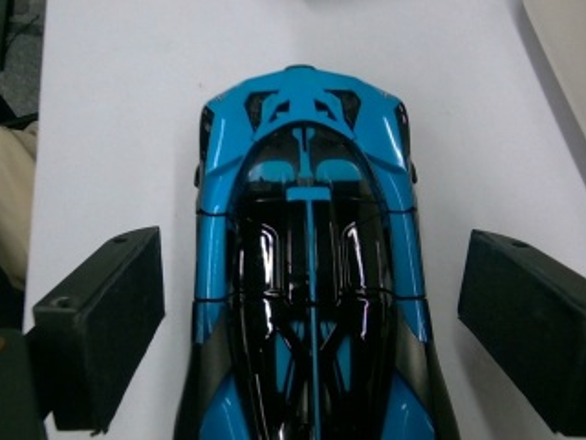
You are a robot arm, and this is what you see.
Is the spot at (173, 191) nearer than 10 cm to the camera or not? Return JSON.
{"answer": false}

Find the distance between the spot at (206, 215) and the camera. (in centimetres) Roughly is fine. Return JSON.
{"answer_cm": 11}

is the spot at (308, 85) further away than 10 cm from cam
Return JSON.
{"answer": true}

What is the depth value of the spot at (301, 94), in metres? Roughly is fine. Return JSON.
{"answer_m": 0.13}

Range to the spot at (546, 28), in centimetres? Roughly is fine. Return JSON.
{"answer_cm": 17}

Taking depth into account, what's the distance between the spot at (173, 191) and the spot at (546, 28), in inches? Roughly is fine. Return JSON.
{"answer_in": 7}

